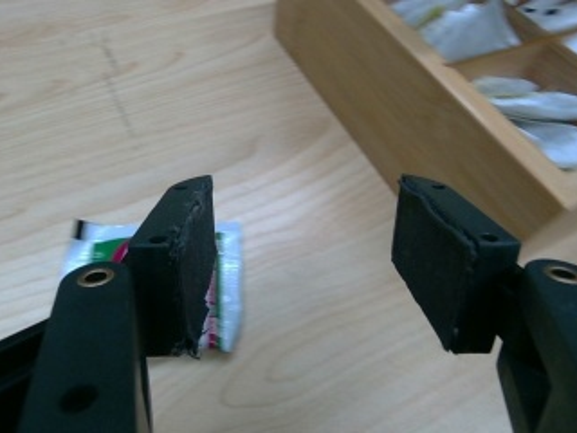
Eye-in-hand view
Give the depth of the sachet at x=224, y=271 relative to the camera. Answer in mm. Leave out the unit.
184
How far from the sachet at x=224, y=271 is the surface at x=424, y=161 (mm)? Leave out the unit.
112
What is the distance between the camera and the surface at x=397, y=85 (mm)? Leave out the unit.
196
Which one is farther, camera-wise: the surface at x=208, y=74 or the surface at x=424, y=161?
surface at x=208, y=74
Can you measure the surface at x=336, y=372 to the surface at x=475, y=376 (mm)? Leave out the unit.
64
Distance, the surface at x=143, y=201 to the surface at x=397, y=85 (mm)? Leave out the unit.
144
